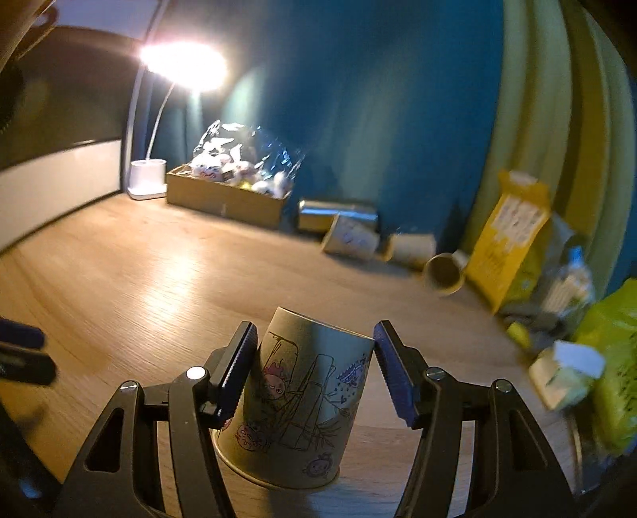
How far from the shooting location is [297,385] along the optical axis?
0.080 metres

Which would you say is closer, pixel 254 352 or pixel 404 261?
pixel 254 352

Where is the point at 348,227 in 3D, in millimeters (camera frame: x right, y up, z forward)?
(53, 54, 396)

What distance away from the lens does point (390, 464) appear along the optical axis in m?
0.133

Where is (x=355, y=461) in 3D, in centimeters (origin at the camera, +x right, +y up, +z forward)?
(2.9, -14.5, 13.3)

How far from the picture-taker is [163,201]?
0.450m

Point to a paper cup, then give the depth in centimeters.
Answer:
[302, 403], 7.8 centimeters

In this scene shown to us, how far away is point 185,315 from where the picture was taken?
0.216 metres

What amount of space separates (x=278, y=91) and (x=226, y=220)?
29.5 centimetres

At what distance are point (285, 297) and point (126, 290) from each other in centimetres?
18.9

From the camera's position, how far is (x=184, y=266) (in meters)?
0.286

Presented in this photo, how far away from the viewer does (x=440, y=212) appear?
52.5cm

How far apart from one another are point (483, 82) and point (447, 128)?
0.175 metres

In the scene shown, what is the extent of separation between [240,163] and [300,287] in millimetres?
285

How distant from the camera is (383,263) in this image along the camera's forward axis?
0.454 metres

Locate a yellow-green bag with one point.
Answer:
(613, 358)

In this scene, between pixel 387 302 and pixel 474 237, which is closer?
pixel 387 302

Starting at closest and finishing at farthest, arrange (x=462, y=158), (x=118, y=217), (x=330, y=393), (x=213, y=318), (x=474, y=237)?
(x=330, y=393) < (x=213, y=318) < (x=118, y=217) < (x=462, y=158) < (x=474, y=237)

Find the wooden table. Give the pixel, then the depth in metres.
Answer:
(139,279), 0.234 metres

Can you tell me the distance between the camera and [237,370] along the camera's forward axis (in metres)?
0.077
